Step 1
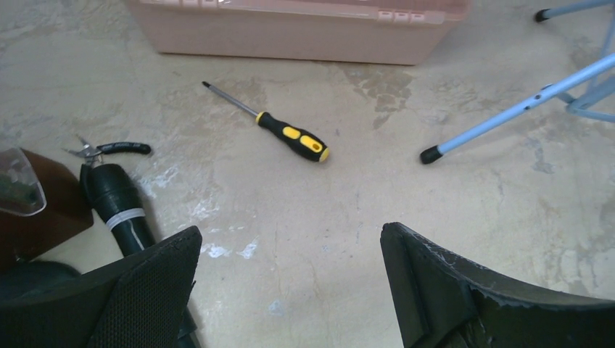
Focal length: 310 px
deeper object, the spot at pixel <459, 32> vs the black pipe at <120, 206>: the spot at pixel <459, 32>
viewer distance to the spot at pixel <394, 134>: 0.435 meters
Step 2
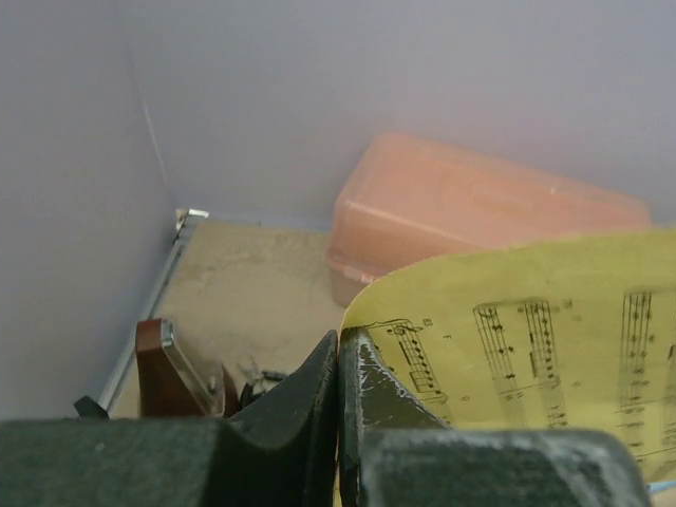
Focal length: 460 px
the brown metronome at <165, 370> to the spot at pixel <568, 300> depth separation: 0.325 meters
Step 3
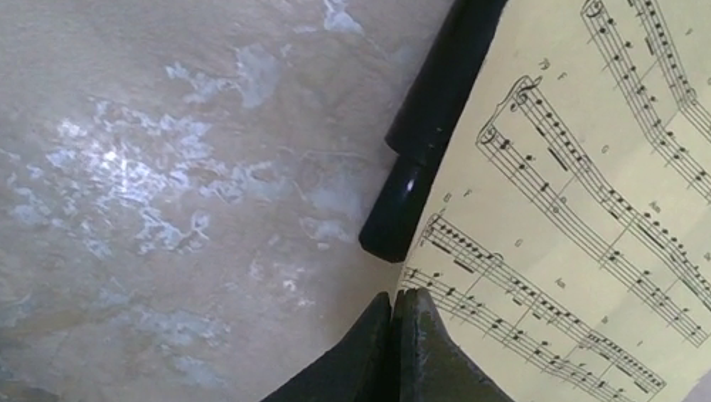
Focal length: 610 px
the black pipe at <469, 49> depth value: 0.182 meters
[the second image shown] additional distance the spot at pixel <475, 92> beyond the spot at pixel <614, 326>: 0.500 meters
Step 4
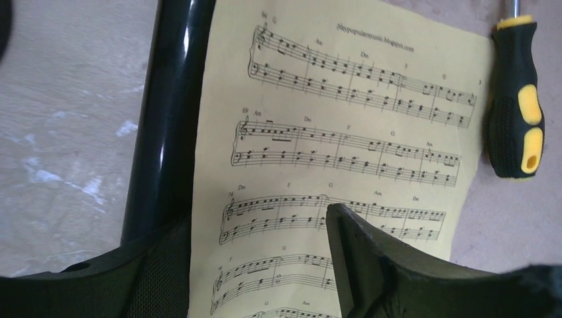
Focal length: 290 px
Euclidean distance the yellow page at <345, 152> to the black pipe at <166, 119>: 0.105 meters
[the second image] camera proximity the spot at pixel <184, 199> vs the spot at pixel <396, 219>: the spot at pixel <396, 219>
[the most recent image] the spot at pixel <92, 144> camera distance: 0.145 meters
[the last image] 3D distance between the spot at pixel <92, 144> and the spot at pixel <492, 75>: 0.246 meters
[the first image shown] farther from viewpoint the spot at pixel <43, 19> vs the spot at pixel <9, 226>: the spot at pixel <43, 19>
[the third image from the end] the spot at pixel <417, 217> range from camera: 0.552 meters
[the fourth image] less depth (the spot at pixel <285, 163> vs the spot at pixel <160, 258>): the spot at pixel <160, 258>
